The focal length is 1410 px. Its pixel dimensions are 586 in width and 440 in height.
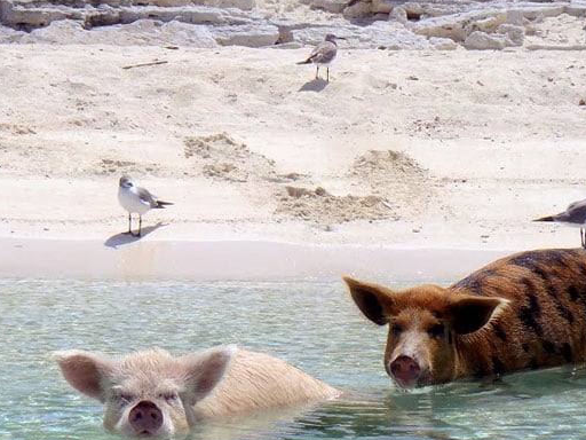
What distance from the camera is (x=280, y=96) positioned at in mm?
17085

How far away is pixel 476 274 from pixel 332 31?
13.2 m

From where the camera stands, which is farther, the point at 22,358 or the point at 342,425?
the point at 22,358

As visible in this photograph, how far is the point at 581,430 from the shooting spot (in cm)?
649

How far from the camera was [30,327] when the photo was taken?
8.90 meters

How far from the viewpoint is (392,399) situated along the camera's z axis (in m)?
7.06

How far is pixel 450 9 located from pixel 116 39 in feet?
20.0

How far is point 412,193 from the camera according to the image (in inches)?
542

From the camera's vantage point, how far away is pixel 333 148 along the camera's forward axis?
15195mm

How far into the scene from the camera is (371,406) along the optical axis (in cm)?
692

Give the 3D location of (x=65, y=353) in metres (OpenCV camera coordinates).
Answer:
(-0.94, 0.55, 5.81)

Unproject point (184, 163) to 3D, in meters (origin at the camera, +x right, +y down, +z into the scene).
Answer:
(-1.11, -0.58, 14.47)

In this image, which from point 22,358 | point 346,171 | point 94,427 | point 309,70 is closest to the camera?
point 94,427

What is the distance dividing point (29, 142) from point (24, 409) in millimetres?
8257

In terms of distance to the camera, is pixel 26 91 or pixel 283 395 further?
pixel 26 91

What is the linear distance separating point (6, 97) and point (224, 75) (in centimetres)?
277

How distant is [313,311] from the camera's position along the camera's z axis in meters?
9.59

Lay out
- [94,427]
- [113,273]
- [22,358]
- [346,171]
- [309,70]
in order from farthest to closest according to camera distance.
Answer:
[309,70], [346,171], [113,273], [22,358], [94,427]

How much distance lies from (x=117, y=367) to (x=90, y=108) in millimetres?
10609

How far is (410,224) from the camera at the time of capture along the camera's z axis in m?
12.9

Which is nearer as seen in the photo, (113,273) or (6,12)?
(113,273)

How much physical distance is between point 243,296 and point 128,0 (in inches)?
466

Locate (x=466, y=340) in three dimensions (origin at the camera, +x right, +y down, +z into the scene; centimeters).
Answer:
(89, 62, 725)
